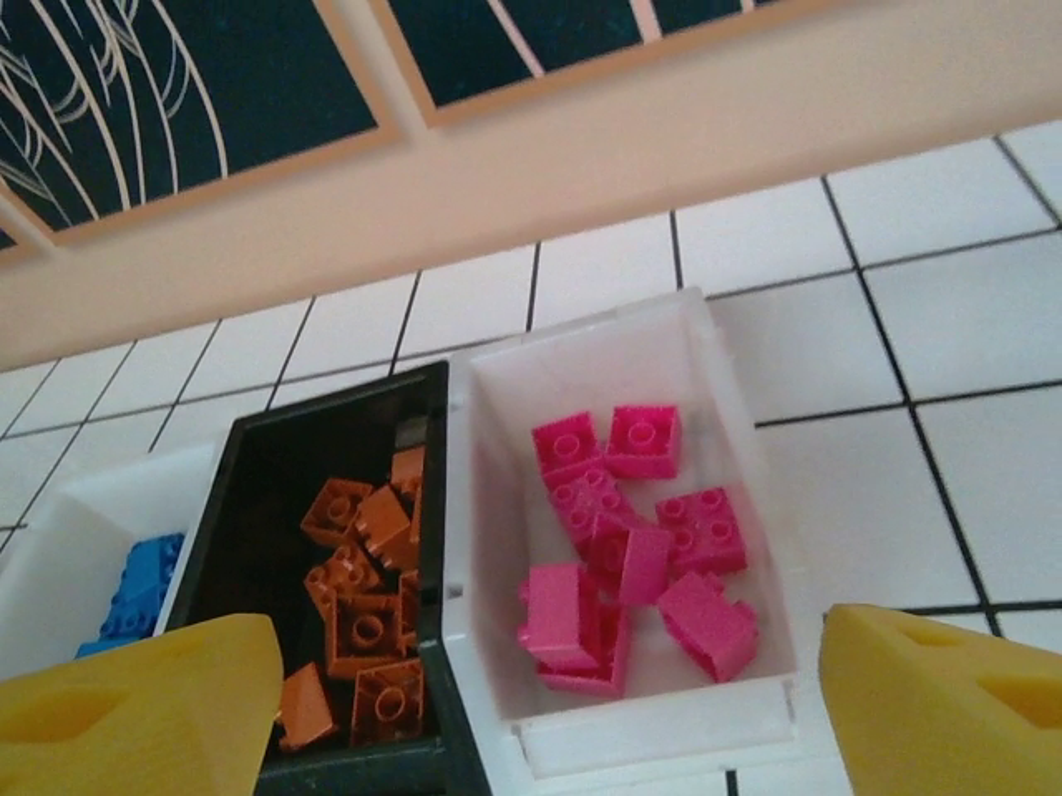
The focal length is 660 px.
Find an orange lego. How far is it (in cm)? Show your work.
Pixel: (341, 496)
Edge pixels: (316, 542), (350, 481)
Size in the image = sqrt((350 - 316)**2 + (542 - 481)**2) = 70 px
True size ~ 3.6 cm
Depth = focal length * true size / size in the image = 660 * 3.6 / 70 = 33.9 cm
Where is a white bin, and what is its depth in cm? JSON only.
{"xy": [651, 352], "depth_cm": 29.8}
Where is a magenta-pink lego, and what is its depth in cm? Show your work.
Pixel: (717, 630)
Edge pixels: (671, 585), (750, 660)
Size in the image = sqrt((750 - 671)**2 + (660 - 585)**2) = 109 px
True size ~ 3.9 cm
Depth = focal length * true size / size in the image = 660 * 3.9 / 109 = 23.6 cm
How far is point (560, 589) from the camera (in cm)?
24.3
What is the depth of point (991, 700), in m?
0.063
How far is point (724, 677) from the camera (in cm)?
24.2
